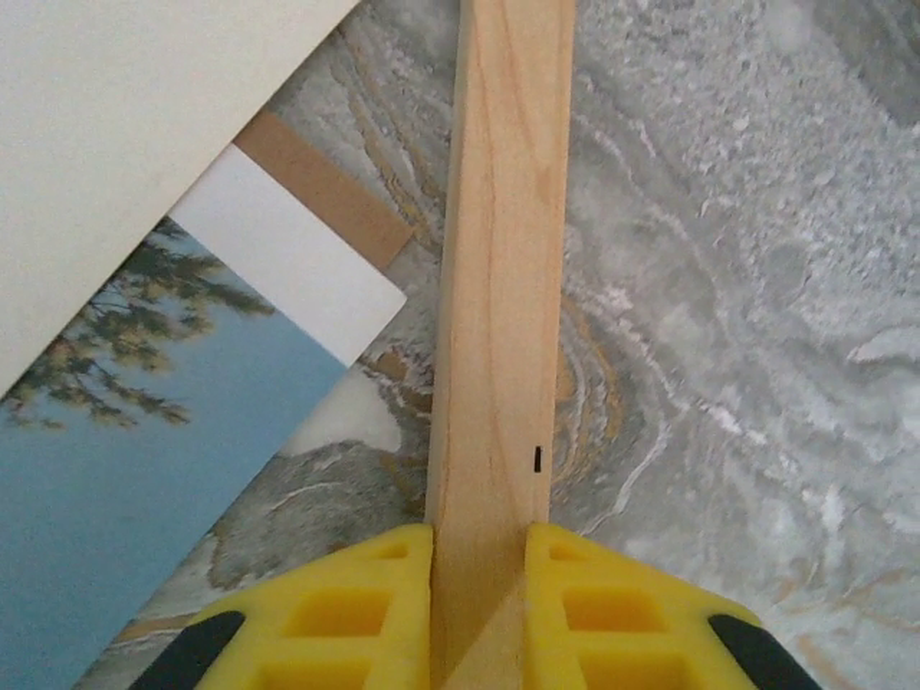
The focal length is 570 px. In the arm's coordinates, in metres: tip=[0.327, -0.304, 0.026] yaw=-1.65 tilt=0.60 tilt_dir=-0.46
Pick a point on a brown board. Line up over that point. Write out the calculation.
Brown board: pixel (324, 189)
Going straight down, the gripper lands at: (475, 558)
Gap right in the picture ≈ -0.026 m
Gap up in the picture ≈ 0.063 m
Picture right, in the arm's axes = (cos(yaw), sin(yaw)) = (cos(-1.65), sin(-1.65)) = (-0.079, -0.997)
Picture up, in the arm's axes = (-sin(yaw), cos(yaw)) = (0.997, -0.079)
Move = gap right × picture right + gap up × picture up = -0.026 × (-0.079, -0.997) + 0.063 × (0.997, -0.079) = (0.065, 0.021) m
Goal = tip + move = (0.327, -0.304) + (0.065, 0.021) = (0.392, -0.283) m
Length of the move = √(0.065² + 0.021²) = 0.068 m
Lined up before moving (within 0.02 m)? 0.068 ≥ 0.02, so no
